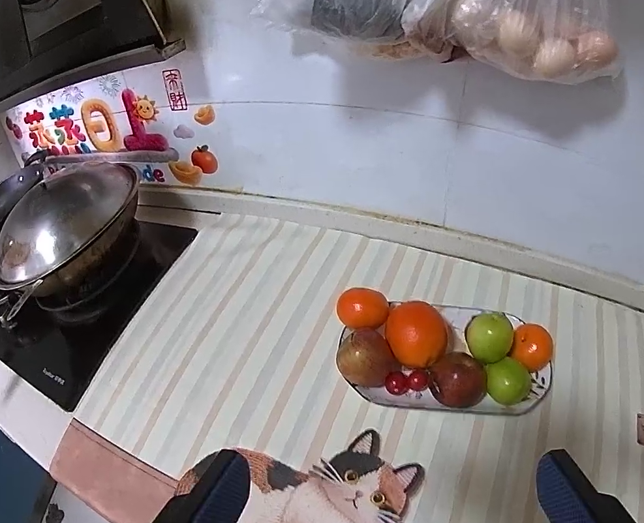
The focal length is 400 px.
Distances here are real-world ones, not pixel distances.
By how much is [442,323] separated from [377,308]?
0.266 feet

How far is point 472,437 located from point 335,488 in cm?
17.4

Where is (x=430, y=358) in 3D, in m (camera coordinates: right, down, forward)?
(0.126, 0.113, 0.444)

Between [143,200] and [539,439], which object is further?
[143,200]

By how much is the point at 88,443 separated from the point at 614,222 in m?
0.82

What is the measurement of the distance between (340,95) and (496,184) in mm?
256

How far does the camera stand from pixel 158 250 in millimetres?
726

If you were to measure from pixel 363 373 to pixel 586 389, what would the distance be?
12.30 inches

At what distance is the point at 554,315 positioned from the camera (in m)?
0.53

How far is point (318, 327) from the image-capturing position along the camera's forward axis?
55.8 centimetres

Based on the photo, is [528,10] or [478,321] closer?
[528,10]

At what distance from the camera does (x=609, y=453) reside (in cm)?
36.4

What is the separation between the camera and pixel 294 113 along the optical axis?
0.59 meters

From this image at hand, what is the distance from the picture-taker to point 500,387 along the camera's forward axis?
16.02 inches

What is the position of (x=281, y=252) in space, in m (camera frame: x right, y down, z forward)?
(-0.069, -0.016, 0.681)

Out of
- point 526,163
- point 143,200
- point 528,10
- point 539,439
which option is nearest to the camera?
point 528,10

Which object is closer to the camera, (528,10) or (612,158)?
(528,10)

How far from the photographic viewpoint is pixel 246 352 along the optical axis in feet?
1.78

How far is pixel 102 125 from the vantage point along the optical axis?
753 millimetres

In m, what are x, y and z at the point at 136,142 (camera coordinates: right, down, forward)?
(-0.393, -0.262, 0.755)

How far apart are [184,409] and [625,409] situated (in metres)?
0.61

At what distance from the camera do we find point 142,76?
629 mm

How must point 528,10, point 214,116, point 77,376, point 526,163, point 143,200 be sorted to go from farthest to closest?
point 143,200
point 214,116
point 77,376
point 526,163
point 528,10
